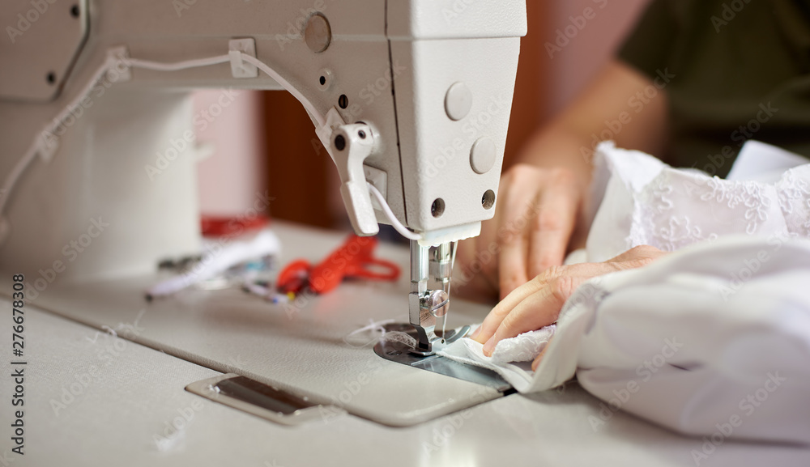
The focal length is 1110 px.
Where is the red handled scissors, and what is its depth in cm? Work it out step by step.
Position in the image: (338, 268)
Edges: (277, 281), (398, 266)
Span in the image = sqrt((398 - 277)^2 + (281 - 266)^2) = 122 px
Actual span ≈ 10.5 cm
Distance from the camera = focal length * actual span / span in the image = 1110 * 10.5 / 122 = 95.5 cm
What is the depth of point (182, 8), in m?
0.808
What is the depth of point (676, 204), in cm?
77.4
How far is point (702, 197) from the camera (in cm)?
76.1
